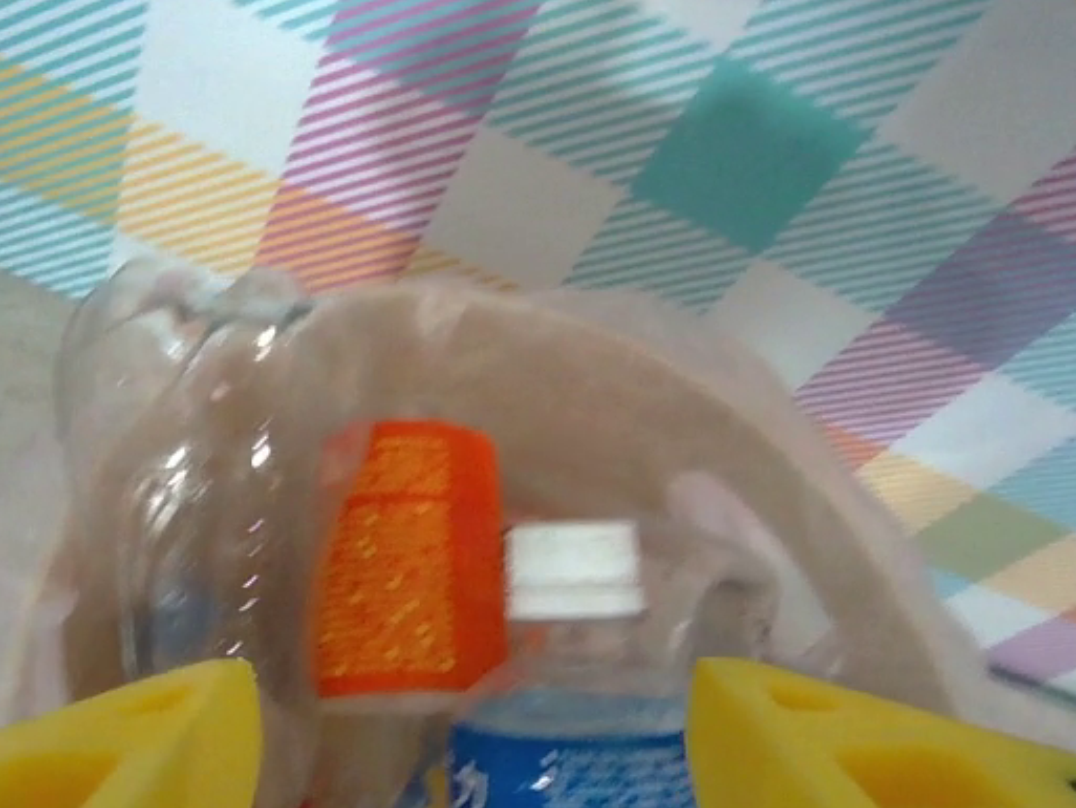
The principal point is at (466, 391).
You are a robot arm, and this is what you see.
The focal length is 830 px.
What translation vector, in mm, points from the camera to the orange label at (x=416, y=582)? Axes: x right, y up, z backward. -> (-13, -51, -220)
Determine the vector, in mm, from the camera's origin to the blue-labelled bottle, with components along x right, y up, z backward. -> (20, -73, -160)
